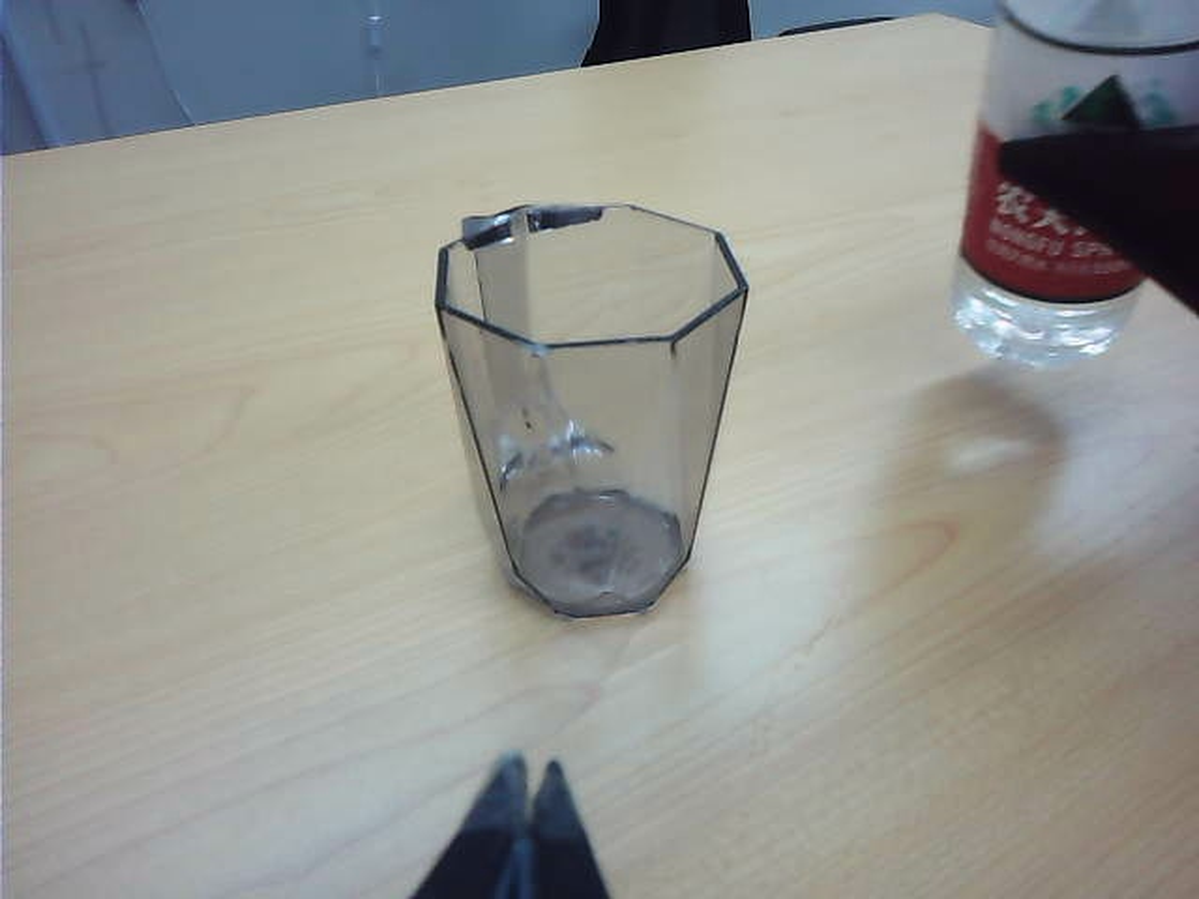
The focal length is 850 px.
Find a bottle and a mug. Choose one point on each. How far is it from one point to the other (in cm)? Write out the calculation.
Bottle: pixel (1040, 309), depth ≈ 29.8 cm
Mug: pixel (591, 403), depth ≈ 20.2 cm
Difference across the image ≈ 15.8 cm
Depth difference = 29.8 − 20.2 = 9.6 cm
Total distance = √(difference across the image² + depth difference²) = √(15.8² + 9.6²) = 18.5 cm
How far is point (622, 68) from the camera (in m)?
0.731
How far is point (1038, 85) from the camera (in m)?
0.256
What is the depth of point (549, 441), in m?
0.212
